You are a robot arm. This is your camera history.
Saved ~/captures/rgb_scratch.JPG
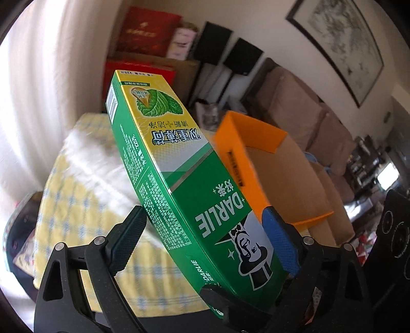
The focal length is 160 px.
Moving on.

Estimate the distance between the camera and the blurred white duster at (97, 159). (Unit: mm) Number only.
179
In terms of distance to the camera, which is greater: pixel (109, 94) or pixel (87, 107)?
pixel (87, 107)
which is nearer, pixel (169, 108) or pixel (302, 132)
pixel (169, 108)
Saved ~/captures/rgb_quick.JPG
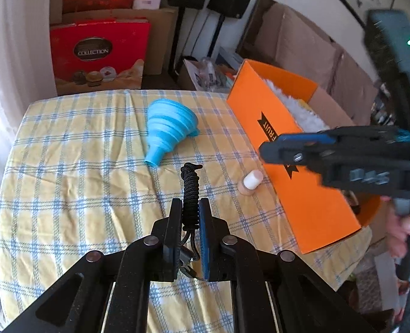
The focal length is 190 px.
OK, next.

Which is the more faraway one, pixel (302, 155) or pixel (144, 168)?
pixel (144, 168)
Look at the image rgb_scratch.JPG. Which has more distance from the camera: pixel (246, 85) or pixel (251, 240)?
pixel (246, 85)
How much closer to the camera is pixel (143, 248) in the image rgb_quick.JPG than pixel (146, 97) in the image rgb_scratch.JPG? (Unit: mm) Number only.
42
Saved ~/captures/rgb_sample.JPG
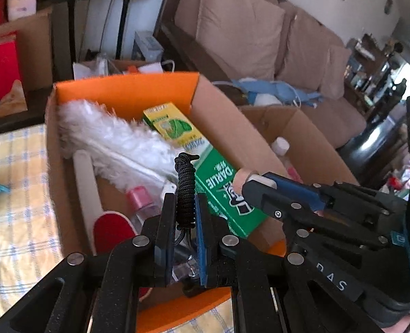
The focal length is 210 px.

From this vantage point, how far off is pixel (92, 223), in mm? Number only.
203
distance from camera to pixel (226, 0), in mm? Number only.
697
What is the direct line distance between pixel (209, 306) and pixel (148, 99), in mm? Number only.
292
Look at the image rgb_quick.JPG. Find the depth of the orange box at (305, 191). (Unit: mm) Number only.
194
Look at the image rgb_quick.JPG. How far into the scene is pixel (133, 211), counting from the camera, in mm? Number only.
173
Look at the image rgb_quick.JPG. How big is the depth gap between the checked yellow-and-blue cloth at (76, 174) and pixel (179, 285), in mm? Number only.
26
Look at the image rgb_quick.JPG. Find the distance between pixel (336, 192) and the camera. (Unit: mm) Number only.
152
